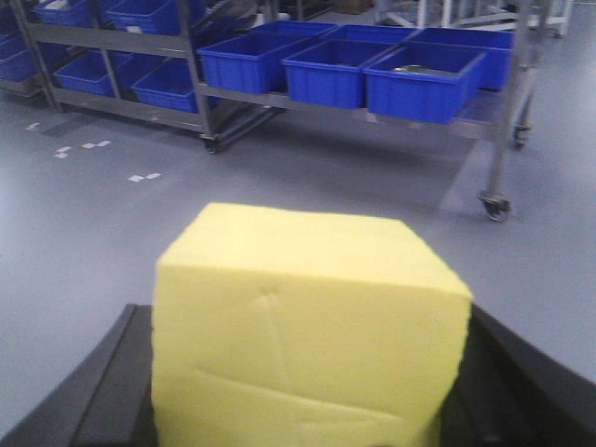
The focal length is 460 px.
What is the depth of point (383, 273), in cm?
8.2
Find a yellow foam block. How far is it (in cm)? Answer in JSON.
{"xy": [309, 330], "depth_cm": 8.2}
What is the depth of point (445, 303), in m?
0.08
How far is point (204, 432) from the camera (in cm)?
9.0
